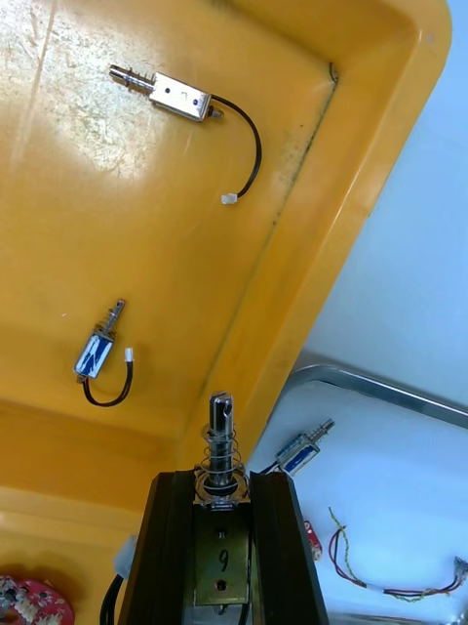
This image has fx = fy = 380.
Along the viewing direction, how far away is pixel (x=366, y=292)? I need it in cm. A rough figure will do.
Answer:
27cm
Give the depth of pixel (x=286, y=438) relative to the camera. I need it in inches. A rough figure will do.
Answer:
12in
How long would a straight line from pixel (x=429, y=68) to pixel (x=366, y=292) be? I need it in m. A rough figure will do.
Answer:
0.14m
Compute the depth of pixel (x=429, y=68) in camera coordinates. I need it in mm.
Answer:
166mm
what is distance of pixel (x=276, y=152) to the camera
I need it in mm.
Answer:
230mm
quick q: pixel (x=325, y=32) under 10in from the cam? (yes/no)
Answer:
Yes
